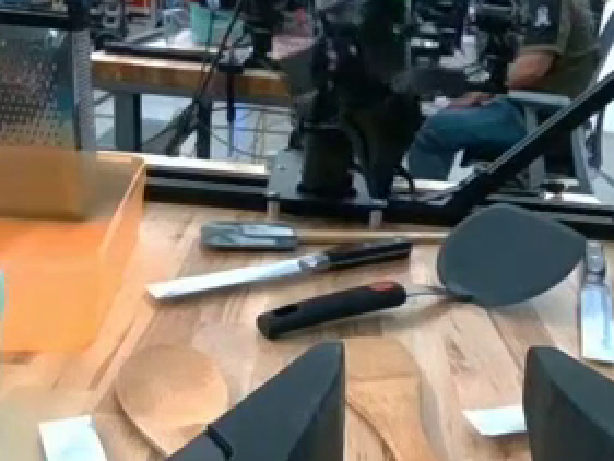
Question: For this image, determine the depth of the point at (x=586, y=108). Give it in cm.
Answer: About 73 cm from the camera.

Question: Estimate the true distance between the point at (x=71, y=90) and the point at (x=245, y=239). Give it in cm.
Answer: Estimated: 21 cm.

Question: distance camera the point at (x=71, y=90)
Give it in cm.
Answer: I'd say 67 cm.

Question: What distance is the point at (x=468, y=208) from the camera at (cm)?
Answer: 76 cm.

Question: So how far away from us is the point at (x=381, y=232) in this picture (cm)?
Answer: It's roughly 68 cm from the lens.

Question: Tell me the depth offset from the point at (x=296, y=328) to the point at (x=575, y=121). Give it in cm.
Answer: Just about 26 cm.

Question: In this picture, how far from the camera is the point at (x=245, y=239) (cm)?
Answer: 63 cm, roughly.

